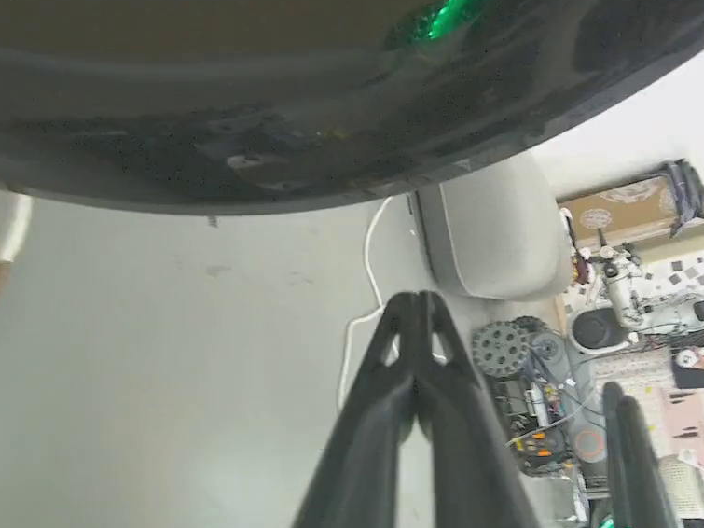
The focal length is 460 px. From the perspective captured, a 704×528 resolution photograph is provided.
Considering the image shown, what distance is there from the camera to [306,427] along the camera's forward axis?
0.799 metres

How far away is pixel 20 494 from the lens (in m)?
0.449

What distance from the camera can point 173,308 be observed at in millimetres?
640

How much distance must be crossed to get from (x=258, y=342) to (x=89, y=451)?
0.283 meters

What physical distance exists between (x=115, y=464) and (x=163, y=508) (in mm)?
84

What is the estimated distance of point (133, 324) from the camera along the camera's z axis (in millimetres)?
587

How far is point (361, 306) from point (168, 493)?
56.2cm

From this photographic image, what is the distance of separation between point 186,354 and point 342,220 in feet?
1.662

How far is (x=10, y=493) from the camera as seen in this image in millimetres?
443

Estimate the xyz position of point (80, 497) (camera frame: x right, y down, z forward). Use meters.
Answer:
(-0.272, 0.236, 0.490)

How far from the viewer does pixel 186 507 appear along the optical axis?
58.0cm

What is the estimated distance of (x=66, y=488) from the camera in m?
0.482

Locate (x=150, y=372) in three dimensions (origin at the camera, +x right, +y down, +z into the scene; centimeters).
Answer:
(-24.0, 13.2, 58.9)

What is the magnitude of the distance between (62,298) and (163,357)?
0.135 metres

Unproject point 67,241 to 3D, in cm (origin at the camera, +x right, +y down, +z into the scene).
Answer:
(-30.6, -2.4, 54.6)

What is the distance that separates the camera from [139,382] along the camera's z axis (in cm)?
57.4

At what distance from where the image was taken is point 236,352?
708 millimetres
